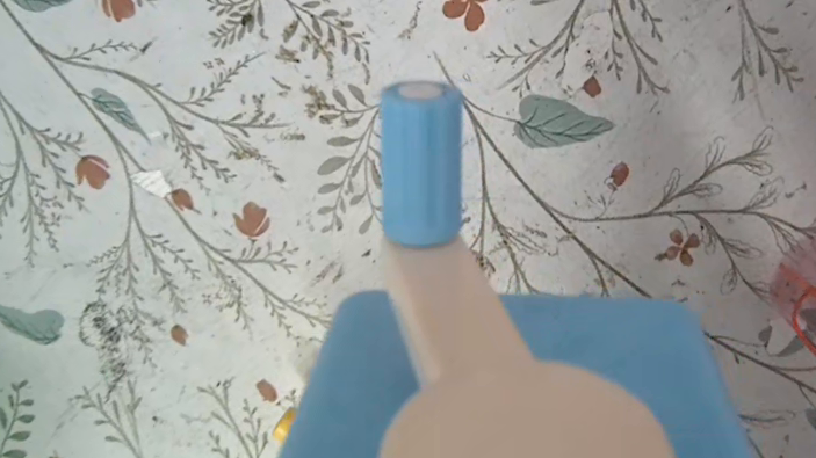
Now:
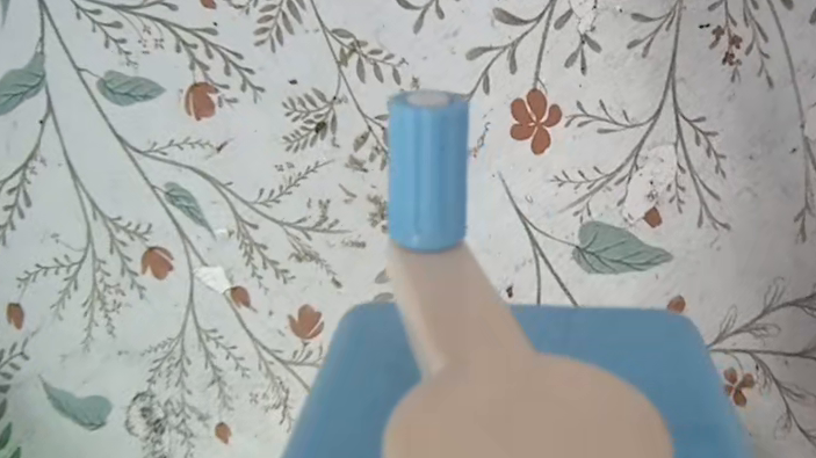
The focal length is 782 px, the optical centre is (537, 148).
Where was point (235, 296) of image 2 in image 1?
[176, 199]
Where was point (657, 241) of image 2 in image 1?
[597, 110]
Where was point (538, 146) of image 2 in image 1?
[471, 23]
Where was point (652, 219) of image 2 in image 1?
[592, 89]
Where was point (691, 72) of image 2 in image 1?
out of view
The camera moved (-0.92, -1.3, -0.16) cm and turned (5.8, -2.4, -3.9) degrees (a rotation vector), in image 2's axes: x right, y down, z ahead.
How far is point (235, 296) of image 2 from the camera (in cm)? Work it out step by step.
Match in image 1: (176, 199)
Lens distortion: small, but non-square pixels can throw off triangulation
Depth ≈ 27.5 cm
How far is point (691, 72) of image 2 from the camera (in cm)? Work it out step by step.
Match in image 1: out of view, so can't triangulate
Depth ≈ 25.8 cm
